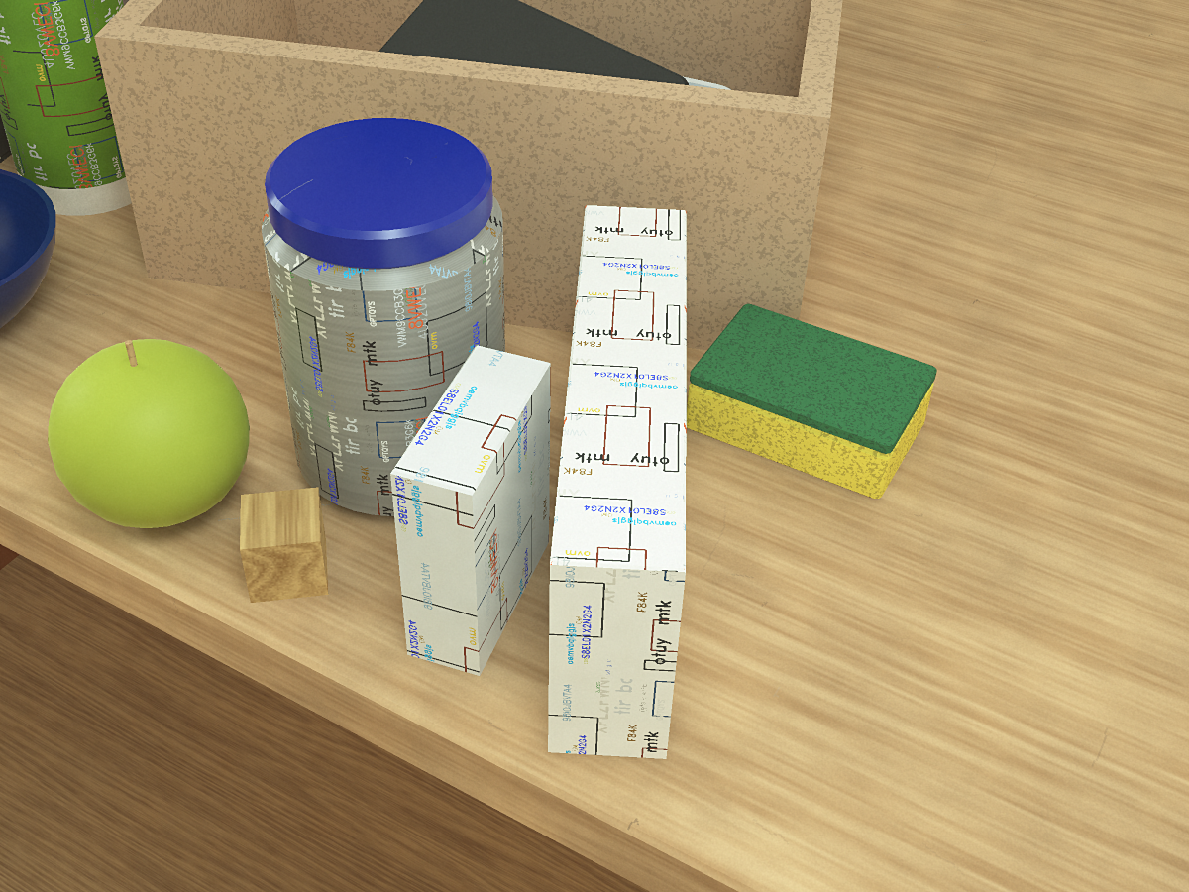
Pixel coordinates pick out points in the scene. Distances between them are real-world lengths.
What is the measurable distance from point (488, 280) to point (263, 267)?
0.188 metres

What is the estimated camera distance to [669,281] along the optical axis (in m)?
0.511

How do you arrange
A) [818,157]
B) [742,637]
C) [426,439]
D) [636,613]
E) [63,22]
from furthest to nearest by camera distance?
[63,22]
[818,157]
[742,637]
[426,439]
[636,613]

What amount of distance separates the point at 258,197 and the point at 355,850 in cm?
66.5

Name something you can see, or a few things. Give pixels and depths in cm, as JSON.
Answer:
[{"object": "sponge", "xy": [810, 398], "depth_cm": 55.9}, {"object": "block", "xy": [283, 544], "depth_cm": 49.7}]

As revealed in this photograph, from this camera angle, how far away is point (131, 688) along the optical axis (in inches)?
48.70

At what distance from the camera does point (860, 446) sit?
54.9cm

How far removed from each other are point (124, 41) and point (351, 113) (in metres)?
0.096

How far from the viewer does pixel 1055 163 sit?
0.760 metres

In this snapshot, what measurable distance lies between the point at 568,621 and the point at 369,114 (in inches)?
10.23

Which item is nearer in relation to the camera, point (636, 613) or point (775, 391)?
point (636, 613)

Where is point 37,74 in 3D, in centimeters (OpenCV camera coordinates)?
(-25.4, -16.9, 64.5)

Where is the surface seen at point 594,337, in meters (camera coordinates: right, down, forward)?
(0.000, -0.037, 0.485)

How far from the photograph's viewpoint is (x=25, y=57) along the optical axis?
2.099 feet

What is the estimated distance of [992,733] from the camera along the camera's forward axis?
0.479m

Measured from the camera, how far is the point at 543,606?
0.516m

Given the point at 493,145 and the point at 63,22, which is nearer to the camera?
the point at 493,145

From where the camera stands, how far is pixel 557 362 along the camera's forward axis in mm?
621
